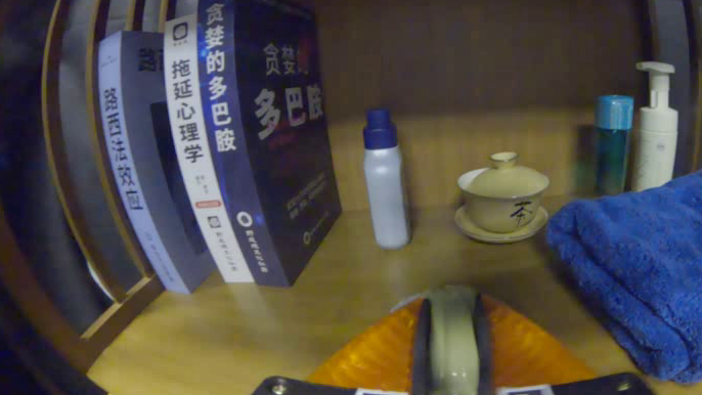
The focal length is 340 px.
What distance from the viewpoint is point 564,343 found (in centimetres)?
14.5

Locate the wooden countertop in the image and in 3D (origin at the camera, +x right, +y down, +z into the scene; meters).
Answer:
(221, 347), at (-0.098, 0.116, 0.199)

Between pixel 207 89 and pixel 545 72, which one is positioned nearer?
pixel 207 89

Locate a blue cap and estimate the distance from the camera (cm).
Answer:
[379,131], 26.4 cm

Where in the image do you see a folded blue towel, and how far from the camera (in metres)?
[682,269], 0.102 metres

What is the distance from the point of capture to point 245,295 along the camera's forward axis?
257mm

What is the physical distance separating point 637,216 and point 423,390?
18.8cm

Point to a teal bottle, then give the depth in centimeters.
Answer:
[612,143], 23.1 centimeters

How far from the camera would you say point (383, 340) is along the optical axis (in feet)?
0.355

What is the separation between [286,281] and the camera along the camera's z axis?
0.260m

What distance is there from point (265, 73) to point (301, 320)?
204mm

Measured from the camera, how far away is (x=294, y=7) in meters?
0.265

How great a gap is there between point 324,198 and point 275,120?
4.79 inches

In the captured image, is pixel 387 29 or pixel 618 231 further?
pixel 387 29

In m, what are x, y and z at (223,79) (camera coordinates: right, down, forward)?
(-0.091, -0.085, 0.202)

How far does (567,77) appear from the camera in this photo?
0.927 feet

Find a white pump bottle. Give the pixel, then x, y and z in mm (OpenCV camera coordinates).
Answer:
[656,129], at (275, -70, 207)

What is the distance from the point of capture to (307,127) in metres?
0.314

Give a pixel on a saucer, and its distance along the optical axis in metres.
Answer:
(513, 236), 0.250 metres

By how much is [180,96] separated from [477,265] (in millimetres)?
266

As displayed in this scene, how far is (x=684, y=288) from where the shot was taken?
0.301 ft

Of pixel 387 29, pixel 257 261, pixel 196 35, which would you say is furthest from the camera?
pixel 387 29

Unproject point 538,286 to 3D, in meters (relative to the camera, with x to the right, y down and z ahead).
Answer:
(0.125, 0.074, 0.199)
